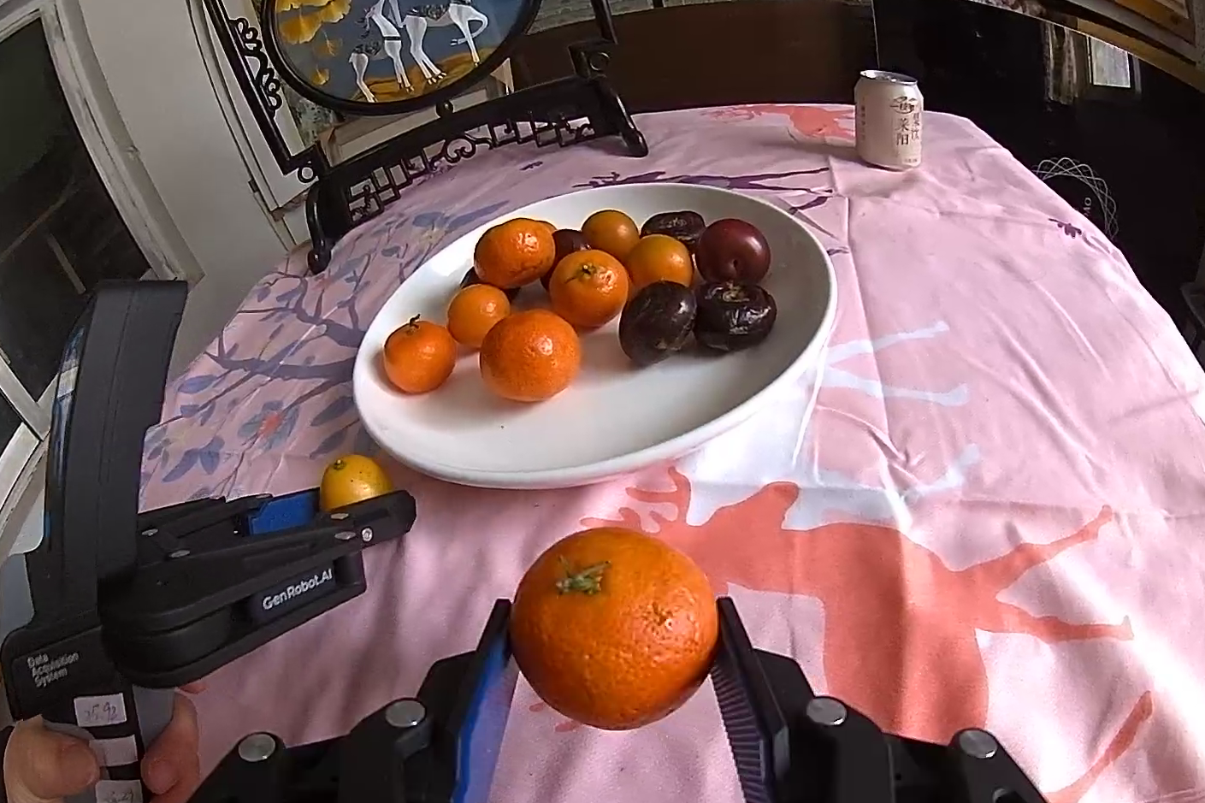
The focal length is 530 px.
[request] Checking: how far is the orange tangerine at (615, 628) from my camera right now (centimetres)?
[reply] ~9.5 centimetres
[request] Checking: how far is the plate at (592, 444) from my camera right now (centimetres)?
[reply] ~22.2 centimetres
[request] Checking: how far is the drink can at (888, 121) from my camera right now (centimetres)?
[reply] ~33.1 centimetres
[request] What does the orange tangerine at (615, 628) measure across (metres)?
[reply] ~0.043 metres
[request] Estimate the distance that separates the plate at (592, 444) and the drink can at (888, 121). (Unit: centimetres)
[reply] ~39.8 centimetres
